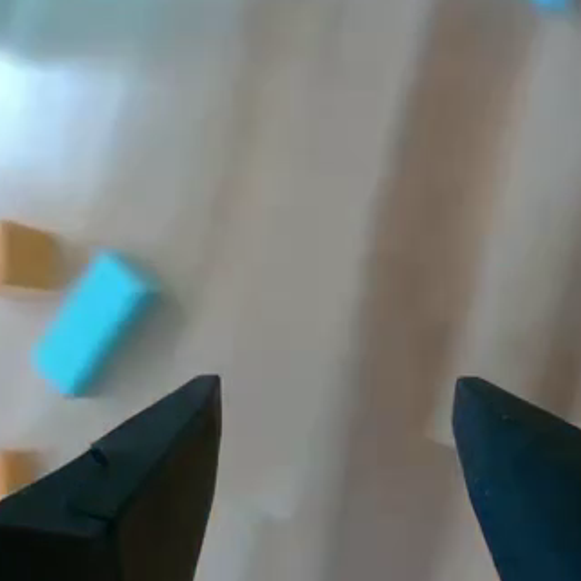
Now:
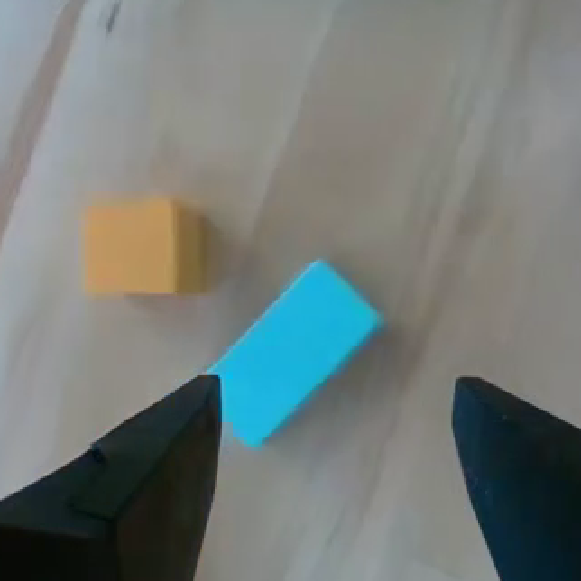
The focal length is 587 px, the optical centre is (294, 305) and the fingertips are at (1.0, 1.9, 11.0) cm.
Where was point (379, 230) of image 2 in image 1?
[160, 229]
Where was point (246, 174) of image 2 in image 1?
[74, 198]
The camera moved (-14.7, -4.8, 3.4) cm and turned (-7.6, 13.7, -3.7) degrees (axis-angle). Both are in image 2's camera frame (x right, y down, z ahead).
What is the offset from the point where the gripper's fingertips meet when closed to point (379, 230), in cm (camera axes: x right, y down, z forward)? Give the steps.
In image 1: (160, 229)
Lens distortion: small
With the camera's turn undone = (160, 229) rotated by (7.6, -13.7, 3.7) degrees = (3, 122)
Disparity in x = 3 - 379 = -376 px
Pixels from centre = 3 - 294 = -291 px
Depth = (focal length · move right - pixels from centre · move ahead) / disparity = (587 · (-14.7) - (-291) · 3.4) / (-376) = (-8628.9 - (-989.4)) / (-376) = -7639.5 / (-376) = 20.3 cm
Right of the camera = (x - centre x) · depth / focal length = (379 - 294) · 20.3 / 587 = 2.9 cm
Down from the camera = (y - centre y) · depth / focal length = (230 - 305) · 20.3 / 587 = -2.6 cm
From the fingertips = (right, down, depth) - fingertips = (2.9, -2.6, 20.3) - (1.0, 1.9, 11.0) = (1.9, -4.5, 9.3) cm
Is that point where the fingertips would close? no
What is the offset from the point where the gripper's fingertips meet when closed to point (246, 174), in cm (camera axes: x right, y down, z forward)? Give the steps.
In image 1: (74, 198)
Lens distortion: small
With the camera's turn undone = (74, 198) rotated by (7.6, -13.7, 3.7) degrees = (-107, 72)
Disparity in x = -107 - 246 = -353 px
Pixels from centre = -107 - 294 = -401 px
Depth = (focal length · move right - pixels from centre · move ahead) / disparity = (587 · (-14.7) - (-401) · 3.4) / (-353) = (-8628.9 - (-1363.4)) / (-353) = -7265.5 / (-353) = 20.6 cm
Right of the camera = (x - centre x) · depth / focal length = (246 - 294) · 20.6 / 587 = -1.7 cm
Down from the camera = (y - centre y) · depth / focal length = (174 - 305) · 20.6 / 587 = -4.6 cm
From the fingertips = (right, down, depth) - fingertips = (-1.7, -4.6, 20.6) - (1.0, 1.9, 11.0) = (-2.7, -6.5, 9.6) cm
Is that point where the fingertips would close? no
